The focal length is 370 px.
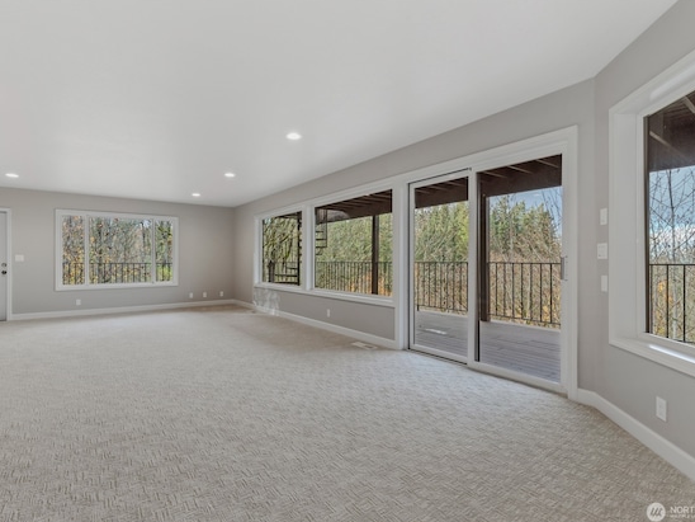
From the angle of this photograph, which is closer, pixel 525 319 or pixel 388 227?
pixel 525 319

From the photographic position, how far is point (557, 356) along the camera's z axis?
3.84 metres

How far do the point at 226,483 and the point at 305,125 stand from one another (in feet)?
10.1

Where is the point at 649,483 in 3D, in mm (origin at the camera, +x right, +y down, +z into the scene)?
(1497, 1102, 1869)

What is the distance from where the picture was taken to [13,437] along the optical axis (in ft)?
7.23

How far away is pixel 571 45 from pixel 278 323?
17.5ft

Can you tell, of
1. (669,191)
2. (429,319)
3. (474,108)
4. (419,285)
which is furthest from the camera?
(429,319)

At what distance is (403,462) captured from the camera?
79.1 inches

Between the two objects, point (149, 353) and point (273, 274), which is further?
point (273, 274)

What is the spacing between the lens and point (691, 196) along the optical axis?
2.21m

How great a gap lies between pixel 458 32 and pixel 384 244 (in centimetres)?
300

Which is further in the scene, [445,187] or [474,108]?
[445,187]

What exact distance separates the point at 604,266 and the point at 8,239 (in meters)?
8.72

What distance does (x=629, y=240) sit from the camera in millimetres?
2530

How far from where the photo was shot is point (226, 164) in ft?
16.5

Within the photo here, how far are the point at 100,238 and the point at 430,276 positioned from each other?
6656 mm

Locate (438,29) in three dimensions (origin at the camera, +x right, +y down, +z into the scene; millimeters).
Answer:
(526, -1348, 2175)

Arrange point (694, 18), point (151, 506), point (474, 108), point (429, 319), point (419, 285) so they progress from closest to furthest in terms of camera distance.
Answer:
point (151, 506), point (694, 18), point (474, 108), point (419, 285), point (429, 319)

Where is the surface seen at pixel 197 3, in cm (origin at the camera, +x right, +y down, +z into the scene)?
(-79, -134, 189)

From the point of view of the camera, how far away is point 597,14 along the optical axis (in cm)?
208

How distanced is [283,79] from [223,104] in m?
0.72

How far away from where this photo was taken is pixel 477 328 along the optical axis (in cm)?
368

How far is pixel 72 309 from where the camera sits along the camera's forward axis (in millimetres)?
6952
